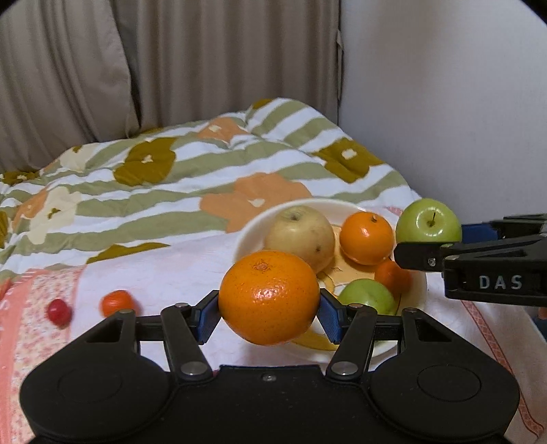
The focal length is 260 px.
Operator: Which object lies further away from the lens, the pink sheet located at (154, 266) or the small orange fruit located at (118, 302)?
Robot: pink sheet
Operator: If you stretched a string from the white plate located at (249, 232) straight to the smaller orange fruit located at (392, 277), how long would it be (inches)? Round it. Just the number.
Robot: 6
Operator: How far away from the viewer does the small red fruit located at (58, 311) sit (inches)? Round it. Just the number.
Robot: 8
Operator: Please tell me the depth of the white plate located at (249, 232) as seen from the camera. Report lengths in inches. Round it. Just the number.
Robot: 11
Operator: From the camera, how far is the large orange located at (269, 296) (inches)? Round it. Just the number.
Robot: 5
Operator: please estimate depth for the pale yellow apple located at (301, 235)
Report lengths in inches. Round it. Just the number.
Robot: 9
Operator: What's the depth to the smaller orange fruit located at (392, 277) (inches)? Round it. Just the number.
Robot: 9
